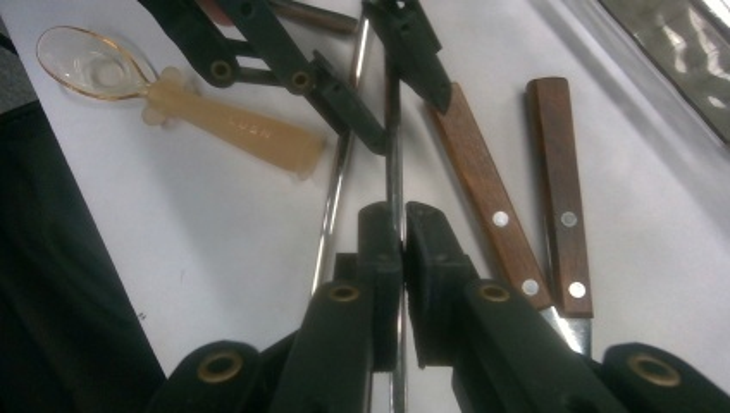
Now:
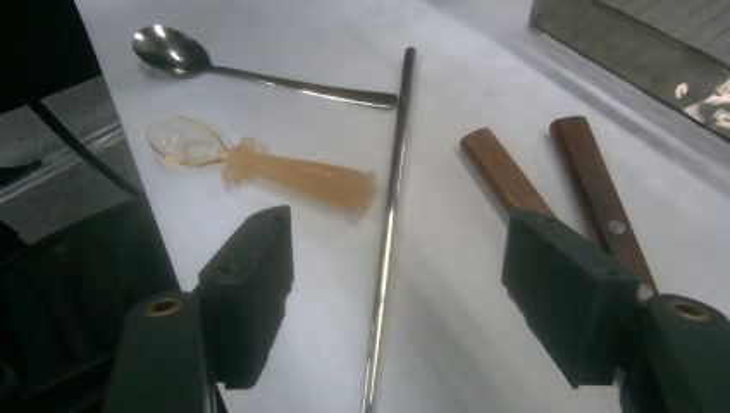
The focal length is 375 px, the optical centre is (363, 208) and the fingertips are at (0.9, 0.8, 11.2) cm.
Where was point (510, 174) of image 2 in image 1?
[471, 145]
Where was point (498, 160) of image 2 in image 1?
[461, 127]
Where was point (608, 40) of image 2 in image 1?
out of view
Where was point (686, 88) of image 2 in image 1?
[682, 48]
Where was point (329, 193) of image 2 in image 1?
[267, 155]
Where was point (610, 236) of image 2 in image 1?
[560, 228]
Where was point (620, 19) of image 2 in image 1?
out of view
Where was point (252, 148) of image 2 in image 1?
[177, 86]
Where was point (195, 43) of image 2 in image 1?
out of view
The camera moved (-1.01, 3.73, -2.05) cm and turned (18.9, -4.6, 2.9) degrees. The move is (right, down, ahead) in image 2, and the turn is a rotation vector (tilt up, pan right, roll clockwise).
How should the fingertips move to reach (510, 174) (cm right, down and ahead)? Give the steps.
In image 1: (471, 145)
Lens distortion: small
Corrected for the turn = (471, 145) rotated by (-18.9, 4.6, -2.9) degrees = (504, 263)
Parallax in y = 263 - 174 = 89 px
Pixels from centre = 263 - 208 = 55 px
Depth = (focal length * move down - pixels from centre * move ahead) / parallax = (375 * 3.73 - 55 * (-2.05)) / 89 = (1398.75 - (-112.75)) / 89 = 1511.5 / 89 = 17.0 cm
Right of the camera = (x - centre x) * depth / focal length = (510 - 363) * 17.0 / 375 = 6.7 cm
Down from the camera = (y - centre y) * depth / focal length = (174 - 208) * 17.0 / 375 = -1.5 cm
From the fingertips = (right, down, depth) - fingertips = (6.7, -1.5, 17.0) - (0.9, 0.8, 11.2) = (5.8, -2.3, 5.8) cm
Between the fingers? no
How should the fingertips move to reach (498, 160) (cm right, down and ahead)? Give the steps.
In image 1: (461, 127)
Lens distortion: small
Corrected for the turn = (461, 127) rotated by (-18.9, 4.6, -2.9) degrees = (491, 246)
Parallax in y = 246 - 160 = 86 px
Pixels from centre = 246 - 208 = 38 px
Depth = (focal length * move down - pixels from centre * move ahead) / parallax = (375 * 3.73 - 38 * (-2.05)) / 86 = (1398.75 - (-77.9)) / 86 = 1476.65 / 86 = 17.2 cm
Right of the camera = (x - centre x) * depth / focal length = (498 - 363) * 17.2 / 375 = 6.2 cm
Down from the camera = (y - centre y) * depth / focal length = (160 - 208) * 17.2 / 375 = -2.2 cm
From the fingertips = (right, down, depth) - fingertips = (6.2, -2.2, 17.2) - (0.9, 0.8, 11.2) = (5.3, -3.0, 6.0) cm
Between the fingers? no
